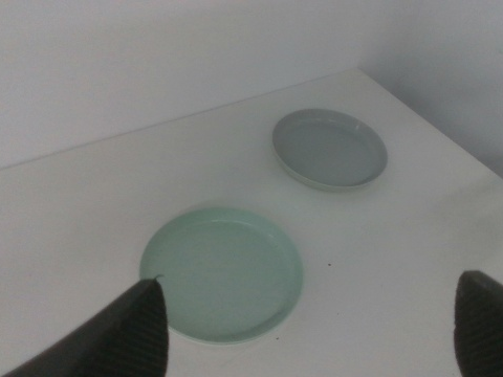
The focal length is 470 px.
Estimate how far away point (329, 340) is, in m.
0.525
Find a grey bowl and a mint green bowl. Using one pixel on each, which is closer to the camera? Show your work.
Grey bowl: pixel (330, 149), depth ~ 73.9 cm
Mint green bowl: pixel (221, 273), depth ~ 55.9 cm
Depths: 55.9 < 73.9
Answer: mint green bowl
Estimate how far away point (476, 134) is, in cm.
93.3
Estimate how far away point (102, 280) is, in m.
0.534
